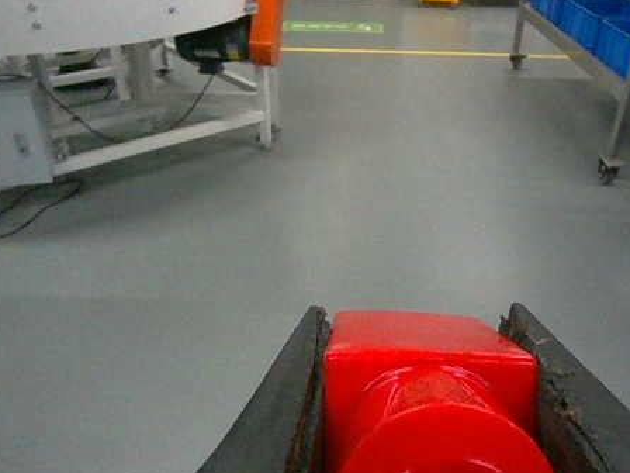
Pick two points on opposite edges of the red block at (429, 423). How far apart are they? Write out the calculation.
Actual span ≈ 2.9 cm
Edge pixels: (325, 423), (536, 423)
Span in pixels = 536 - 325 = 211 px
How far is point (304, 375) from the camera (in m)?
0.081
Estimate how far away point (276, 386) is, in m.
0.079
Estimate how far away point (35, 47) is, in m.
1.597
